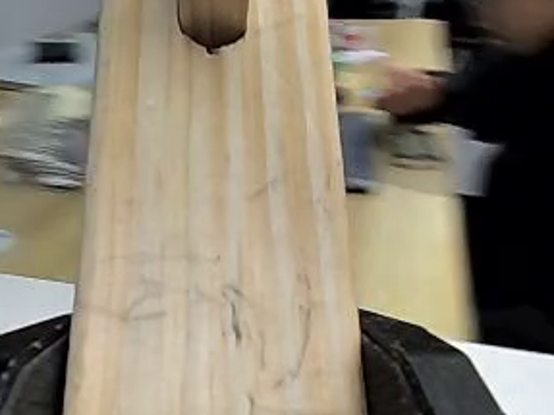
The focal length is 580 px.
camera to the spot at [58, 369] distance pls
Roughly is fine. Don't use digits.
Eight centimetres
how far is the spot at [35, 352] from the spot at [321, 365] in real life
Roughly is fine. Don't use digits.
Four centimetres
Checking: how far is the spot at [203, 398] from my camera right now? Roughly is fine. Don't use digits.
Eight centimetres
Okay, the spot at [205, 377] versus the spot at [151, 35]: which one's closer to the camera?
The spot at [205, 377]
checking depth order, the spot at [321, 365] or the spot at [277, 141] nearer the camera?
The spot at [321, 365]
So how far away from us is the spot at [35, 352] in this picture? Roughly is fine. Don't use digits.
Seven centimetres
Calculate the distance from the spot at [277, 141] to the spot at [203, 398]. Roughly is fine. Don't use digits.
Five centimetres
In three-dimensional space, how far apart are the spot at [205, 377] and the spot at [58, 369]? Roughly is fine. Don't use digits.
Two centimetres
